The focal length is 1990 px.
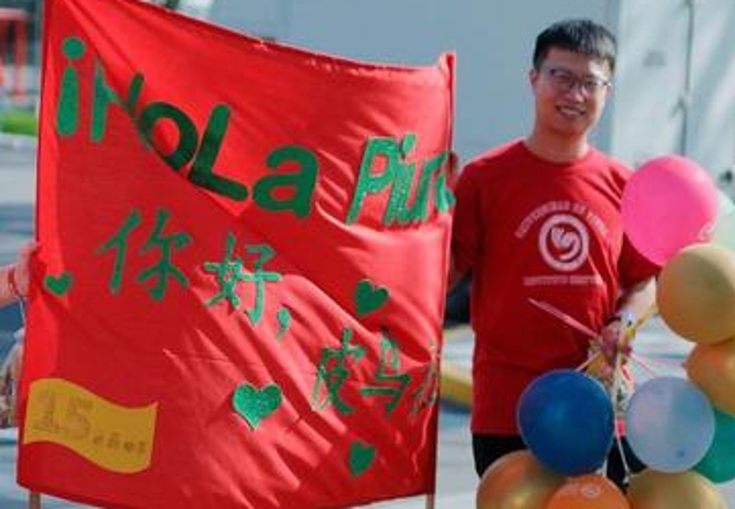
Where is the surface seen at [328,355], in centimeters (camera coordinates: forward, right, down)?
(515, -10, 26)

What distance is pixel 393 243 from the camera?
5273 mm

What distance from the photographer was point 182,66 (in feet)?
16.1

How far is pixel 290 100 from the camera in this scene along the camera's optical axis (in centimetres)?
504

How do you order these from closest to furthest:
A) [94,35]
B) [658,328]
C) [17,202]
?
[94,35] < [658,328] < [17,202]

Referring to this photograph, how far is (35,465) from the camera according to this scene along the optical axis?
16.0ft

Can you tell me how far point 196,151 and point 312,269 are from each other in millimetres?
453

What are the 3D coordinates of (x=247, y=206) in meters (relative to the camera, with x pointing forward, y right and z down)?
(5.00, -0.30, -0.12)

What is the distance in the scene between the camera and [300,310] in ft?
16.7

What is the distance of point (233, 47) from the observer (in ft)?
16.2

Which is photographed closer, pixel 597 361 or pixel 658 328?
pixel 597 361

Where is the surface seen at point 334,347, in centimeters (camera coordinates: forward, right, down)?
(516, -8, 24)

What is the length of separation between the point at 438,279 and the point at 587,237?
423 millimetres

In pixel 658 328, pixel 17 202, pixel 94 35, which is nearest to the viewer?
pixel 94 35

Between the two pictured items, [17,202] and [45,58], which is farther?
[17,202]

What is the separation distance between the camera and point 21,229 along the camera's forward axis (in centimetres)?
2196

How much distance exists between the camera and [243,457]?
16.4 ft

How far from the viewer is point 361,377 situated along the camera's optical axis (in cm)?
521

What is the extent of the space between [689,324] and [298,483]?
1.08 m

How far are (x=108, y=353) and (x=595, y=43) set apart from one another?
1601 mm

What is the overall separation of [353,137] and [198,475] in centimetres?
97

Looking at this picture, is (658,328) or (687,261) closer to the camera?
(687,261)

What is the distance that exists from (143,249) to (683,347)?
32.1ft
